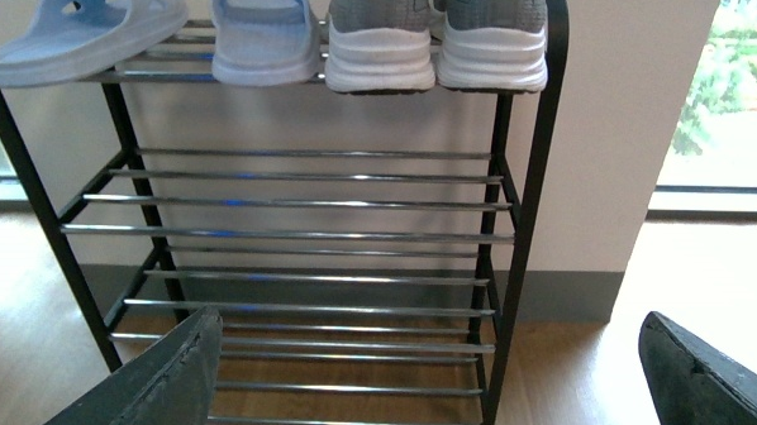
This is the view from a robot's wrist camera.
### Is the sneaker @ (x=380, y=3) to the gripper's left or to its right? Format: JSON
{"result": "left"}

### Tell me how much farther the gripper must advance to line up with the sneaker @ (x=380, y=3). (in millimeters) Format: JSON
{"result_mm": 326}

